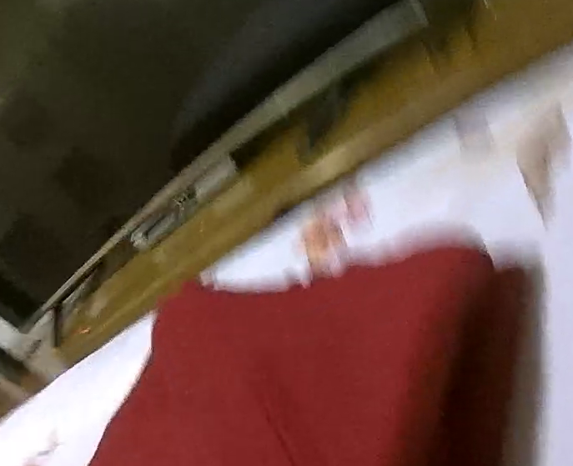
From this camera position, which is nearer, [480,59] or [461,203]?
[461,203]

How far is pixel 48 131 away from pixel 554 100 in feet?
2.990

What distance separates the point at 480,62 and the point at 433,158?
14.06 inches

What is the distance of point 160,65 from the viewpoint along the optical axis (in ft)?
2.936

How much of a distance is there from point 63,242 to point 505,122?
104.7 cm

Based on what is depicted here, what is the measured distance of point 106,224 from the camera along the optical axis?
3.741ft

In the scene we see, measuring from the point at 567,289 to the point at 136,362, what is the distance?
37.6 cm

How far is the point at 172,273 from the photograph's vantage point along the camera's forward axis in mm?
966

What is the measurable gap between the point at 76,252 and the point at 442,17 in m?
0.820

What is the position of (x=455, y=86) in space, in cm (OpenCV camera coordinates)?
(17.9, -16.7, 65.4)

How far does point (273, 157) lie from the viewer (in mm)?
946

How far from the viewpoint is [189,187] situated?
3.422 ft

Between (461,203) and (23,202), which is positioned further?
(23,202)

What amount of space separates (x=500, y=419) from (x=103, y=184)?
99.1 centimetres

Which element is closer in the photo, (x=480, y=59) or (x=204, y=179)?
(x=480, y=59)

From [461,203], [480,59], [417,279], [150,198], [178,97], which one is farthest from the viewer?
[150,198]

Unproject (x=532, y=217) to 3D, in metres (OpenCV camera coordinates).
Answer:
(0.103, -0.009, 0.248)

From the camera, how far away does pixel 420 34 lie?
2.726ft

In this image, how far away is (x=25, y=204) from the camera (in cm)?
115.2

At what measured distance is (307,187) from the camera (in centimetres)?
76.4

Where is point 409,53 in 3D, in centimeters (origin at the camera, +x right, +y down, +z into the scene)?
(16.2, -25.7, 83.3)

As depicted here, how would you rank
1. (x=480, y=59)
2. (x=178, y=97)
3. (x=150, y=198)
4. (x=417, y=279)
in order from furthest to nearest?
(x=150, y=198) → (x=178, y=97) → (x=480, y=59) → (x=417, y=279)

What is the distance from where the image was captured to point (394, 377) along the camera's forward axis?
18.2 centimetres
